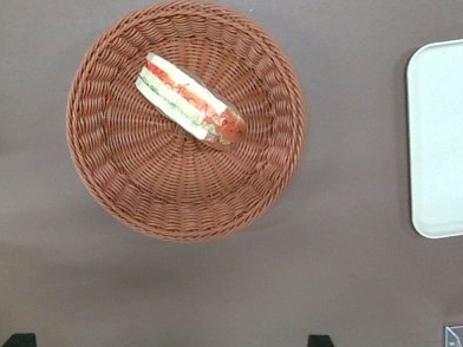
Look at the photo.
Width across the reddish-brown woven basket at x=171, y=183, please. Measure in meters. About 0.289m.
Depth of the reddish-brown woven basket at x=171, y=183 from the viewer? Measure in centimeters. About 62.0cm.
